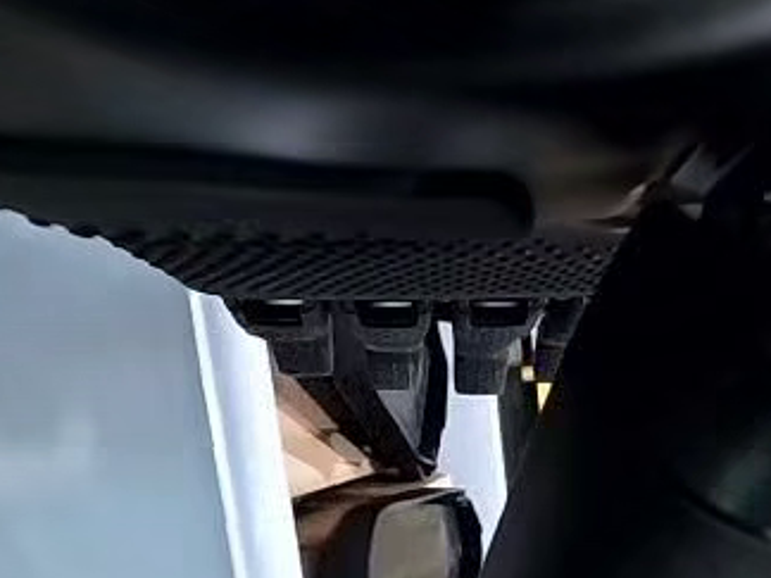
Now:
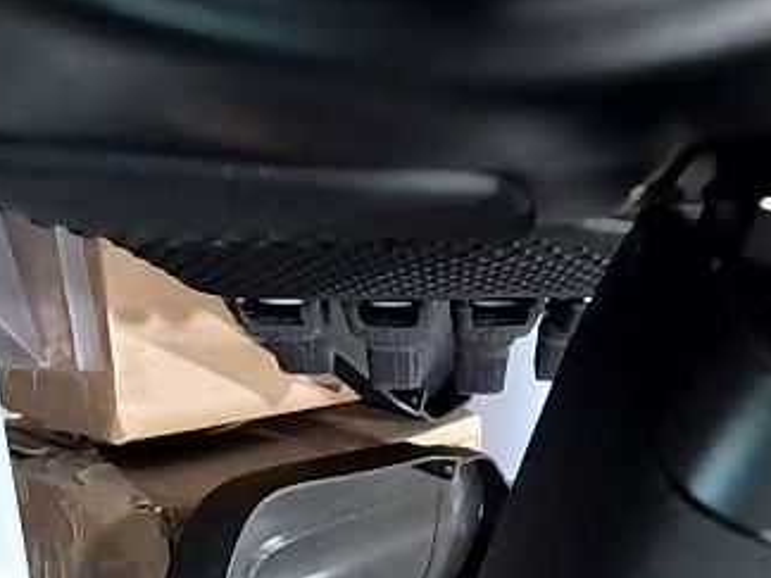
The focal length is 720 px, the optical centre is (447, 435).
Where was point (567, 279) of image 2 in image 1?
on the gripper
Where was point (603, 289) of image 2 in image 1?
on the gripper
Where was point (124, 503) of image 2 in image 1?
hidden
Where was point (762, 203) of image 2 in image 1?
on the gripper
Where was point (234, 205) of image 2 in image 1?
on the gripper
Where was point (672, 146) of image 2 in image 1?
on the gripper
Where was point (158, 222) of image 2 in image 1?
on the gripper
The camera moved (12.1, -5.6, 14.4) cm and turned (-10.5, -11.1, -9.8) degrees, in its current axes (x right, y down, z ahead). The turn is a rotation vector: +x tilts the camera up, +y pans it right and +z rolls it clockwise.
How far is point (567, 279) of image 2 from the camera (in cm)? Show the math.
In image 1: it moves with the camera, so can't triangulate
Depth by eye: about 10.3 cm
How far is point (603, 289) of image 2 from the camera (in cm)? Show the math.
In image 1: it moves with the camera, so can't triangulate
Depth by eye: about 6.2 cm
